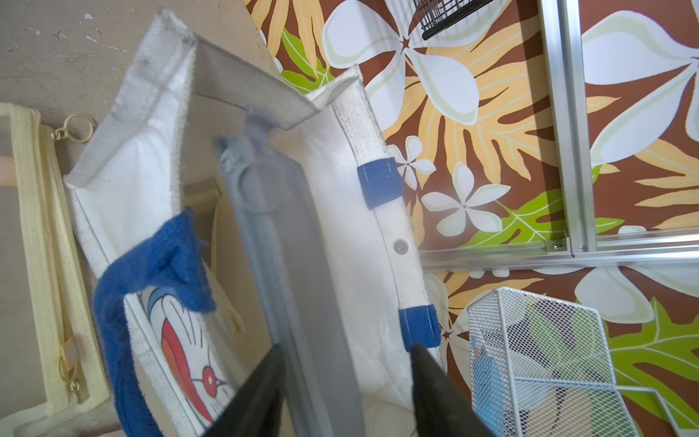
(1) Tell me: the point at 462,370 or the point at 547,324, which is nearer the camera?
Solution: the point at 547,324
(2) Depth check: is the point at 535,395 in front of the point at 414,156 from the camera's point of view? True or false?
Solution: true
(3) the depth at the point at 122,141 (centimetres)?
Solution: 14.0 cm
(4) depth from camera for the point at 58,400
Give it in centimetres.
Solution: 18.2 cm
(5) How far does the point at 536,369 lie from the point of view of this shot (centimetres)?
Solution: 30.8 cm
